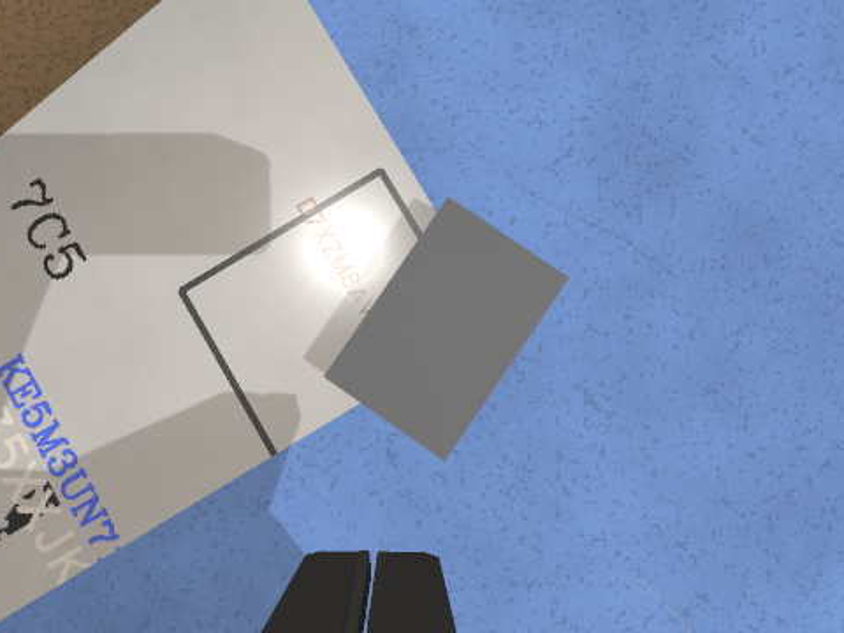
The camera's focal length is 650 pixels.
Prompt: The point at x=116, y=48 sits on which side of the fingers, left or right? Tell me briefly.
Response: left

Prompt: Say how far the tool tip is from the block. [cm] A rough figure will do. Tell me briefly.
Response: Estimated at 7 centimeters.

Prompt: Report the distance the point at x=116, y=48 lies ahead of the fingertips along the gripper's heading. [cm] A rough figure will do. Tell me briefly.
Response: Approximately 13 centimeters.

